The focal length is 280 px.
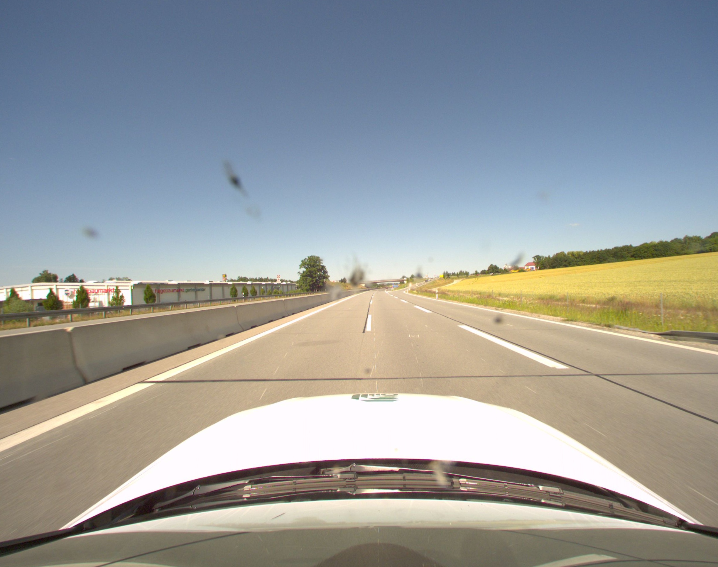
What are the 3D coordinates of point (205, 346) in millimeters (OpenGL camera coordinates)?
(-4333, -1757, -8238)

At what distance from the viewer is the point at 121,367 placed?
5.87m

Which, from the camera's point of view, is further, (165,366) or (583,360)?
(165,366)

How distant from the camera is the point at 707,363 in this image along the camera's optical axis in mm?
5045

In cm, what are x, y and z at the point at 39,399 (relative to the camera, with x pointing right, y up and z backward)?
(-478, -172, -448)

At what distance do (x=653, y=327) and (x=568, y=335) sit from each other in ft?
15.4

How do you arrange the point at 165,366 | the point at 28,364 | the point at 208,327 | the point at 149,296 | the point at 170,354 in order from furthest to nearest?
the point at 149,296, the point at 208,327, the point at 170,354, the point at 165,366, the point at 28,364

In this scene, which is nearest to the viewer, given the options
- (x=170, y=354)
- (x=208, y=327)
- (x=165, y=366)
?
(x=165, y=366)

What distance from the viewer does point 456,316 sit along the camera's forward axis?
47.0 feet

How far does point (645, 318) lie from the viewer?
10065mm

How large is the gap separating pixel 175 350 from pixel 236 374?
3281 millimetres

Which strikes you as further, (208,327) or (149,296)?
(149,296)

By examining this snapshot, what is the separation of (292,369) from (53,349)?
3873 millimetres

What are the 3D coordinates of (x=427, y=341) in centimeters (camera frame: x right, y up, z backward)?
(193, -159, -786)

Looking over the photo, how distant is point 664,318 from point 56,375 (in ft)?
56.4

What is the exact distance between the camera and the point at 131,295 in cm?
7482

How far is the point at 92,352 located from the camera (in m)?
5.51

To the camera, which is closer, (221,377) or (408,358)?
(221,377)

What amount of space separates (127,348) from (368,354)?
511 cm

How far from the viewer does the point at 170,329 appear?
7623 mm

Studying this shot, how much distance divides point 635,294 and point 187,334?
117 feet

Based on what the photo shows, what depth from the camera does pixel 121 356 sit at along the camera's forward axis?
19.9 feet

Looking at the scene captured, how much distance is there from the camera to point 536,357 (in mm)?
5792
